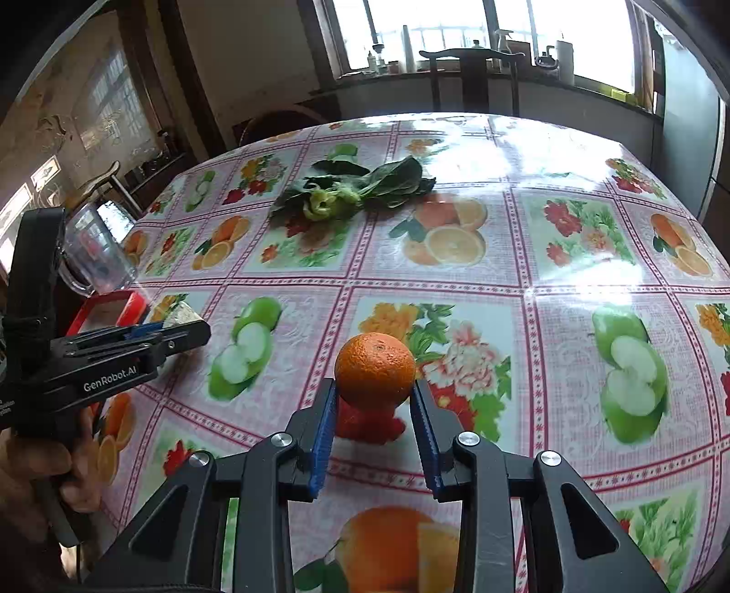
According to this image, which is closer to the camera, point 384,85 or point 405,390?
point 405,390

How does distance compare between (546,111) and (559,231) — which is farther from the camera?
(546,111)

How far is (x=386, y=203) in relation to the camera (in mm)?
242

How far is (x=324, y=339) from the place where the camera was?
175 mm

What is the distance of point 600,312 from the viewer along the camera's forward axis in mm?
135

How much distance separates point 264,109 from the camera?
128.2 cm

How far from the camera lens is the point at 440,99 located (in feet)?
3.198

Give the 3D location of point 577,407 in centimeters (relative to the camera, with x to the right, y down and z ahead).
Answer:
(10.5, 4.8, 11.0)

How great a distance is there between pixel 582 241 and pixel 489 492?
0.685ft

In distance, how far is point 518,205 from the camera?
0.208 m

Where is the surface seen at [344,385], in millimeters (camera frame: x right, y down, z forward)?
(-11, 29, 111)

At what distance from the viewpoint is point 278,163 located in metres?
0.337

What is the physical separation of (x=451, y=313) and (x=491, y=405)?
0.206ft

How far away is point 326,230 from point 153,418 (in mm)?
223

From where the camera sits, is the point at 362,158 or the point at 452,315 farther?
the point at 362,158

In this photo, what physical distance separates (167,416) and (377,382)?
16.8 cm

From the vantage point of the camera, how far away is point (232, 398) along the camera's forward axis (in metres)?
0.158

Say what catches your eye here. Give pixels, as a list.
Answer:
- clear plastic jug (98, 255)
